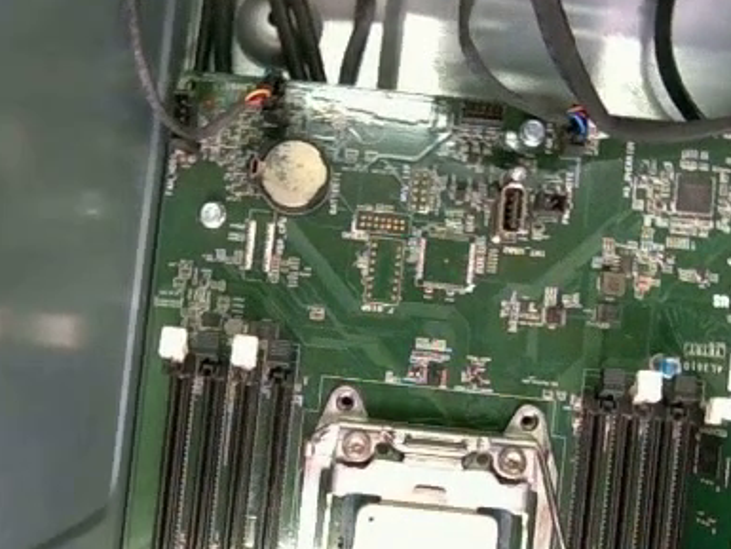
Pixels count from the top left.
| nearest pick (the point at (x=572, y=274), the point at (x=56, y=489)) | the point at (x=56, y=489) |
| d(the point at (x=680, y=166), the point at (x=44, y=219)) | 18.1 cm |
| straight-line distance the point at (x=194, y=409) to the point at (x=65, y=18) | 11.4 cm |
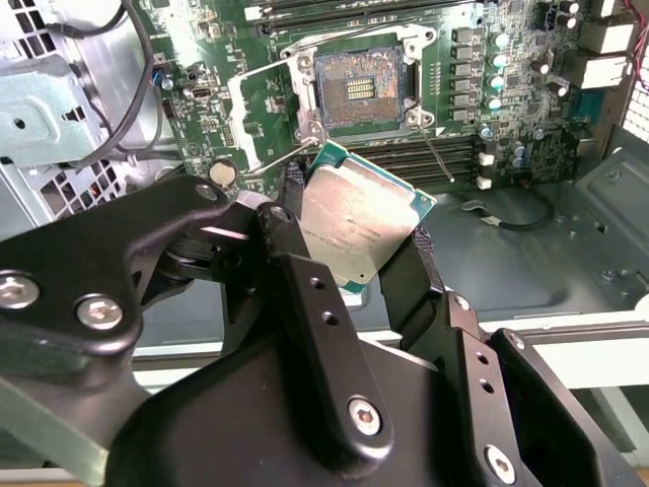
| nearest pick (the point at (x=586, y=245), the point at (x=399, y=227)) | the point at (x=399, y=227) |
| d(the point at (x=443, y=334), the point at (x=585, y=277)) | 17.8 cm |
| straight-line distance the point at (x=586, y=245) to the point at (x=158, y=250) | 25.9 cm |
